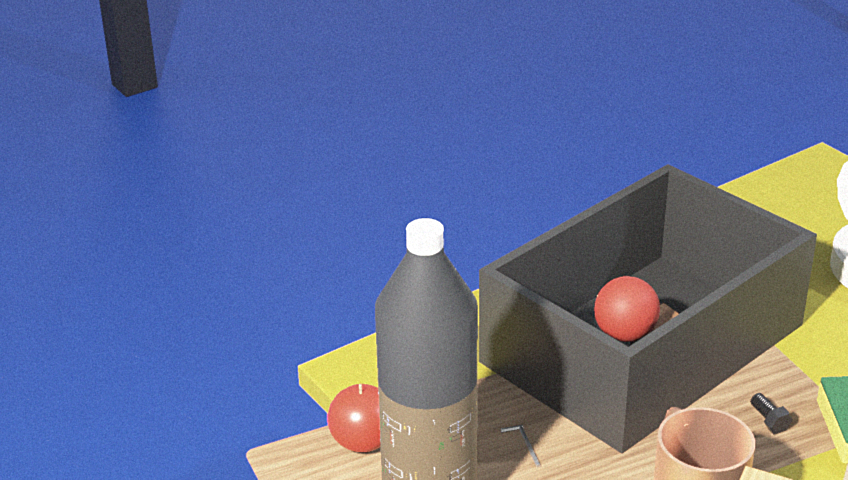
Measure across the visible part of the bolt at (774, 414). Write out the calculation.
Actual span ≈ 4.5 cm
Opposite edges: (760, 393), (785, 430)
Span in pixels = √((785 − 760)² + (430 − 393)²) = 45 px
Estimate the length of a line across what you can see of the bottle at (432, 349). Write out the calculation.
Actual span ≈ 8.6 cm
Opposite edges: (376, 349), (477, 349)
Span in pixels = 477 − 376 = 101 px
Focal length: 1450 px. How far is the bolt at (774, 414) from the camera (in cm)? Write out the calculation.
Depth = focal length × actual span ÷ span in pixels = 1450 × 4.5 ÷ 45 = 145.0 cm
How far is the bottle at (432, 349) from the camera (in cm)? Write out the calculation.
Depth = focal length × actual span ÷ span in pixels = 1450 × 8.6 ÷ 101 = 123.5 cm
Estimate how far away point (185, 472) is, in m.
2.422
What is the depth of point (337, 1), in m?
3.975
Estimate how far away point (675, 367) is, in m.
1.424
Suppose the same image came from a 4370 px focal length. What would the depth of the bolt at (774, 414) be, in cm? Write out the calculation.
Depth = focal length × actual span ÷ span in pixels = 4370 × 4.5 ÷ 45 = 437.0 cm
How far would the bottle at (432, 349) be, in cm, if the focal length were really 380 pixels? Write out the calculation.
Depth = focal length × actual span ÷ span in pixels = 380 × 8.6 ÷ 101 = 32.4 cm
